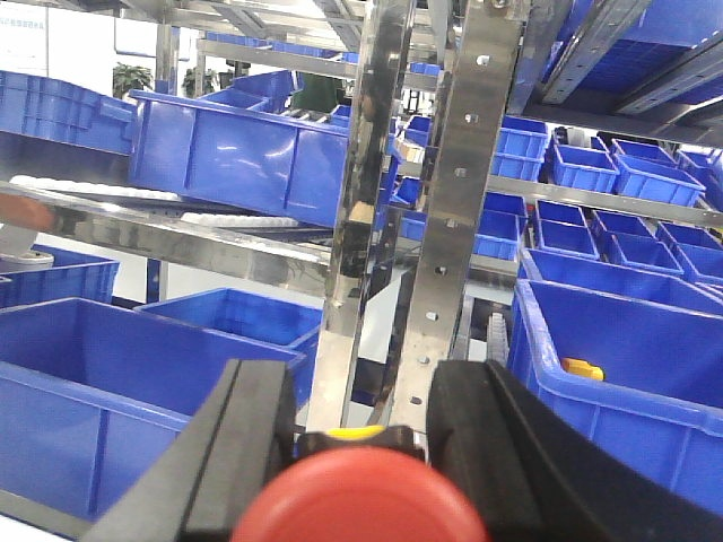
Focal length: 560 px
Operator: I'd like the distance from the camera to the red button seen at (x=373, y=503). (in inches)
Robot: Close to 3.0in.
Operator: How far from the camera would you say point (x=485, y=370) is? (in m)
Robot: Roughly 0.120m.
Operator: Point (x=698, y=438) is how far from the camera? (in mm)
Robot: Looks like 424mm.
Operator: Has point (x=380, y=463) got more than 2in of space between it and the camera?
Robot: yep
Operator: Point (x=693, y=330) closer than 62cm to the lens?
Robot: nope
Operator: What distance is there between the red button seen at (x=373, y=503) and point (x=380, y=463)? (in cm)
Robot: I'd say 0.5cm.
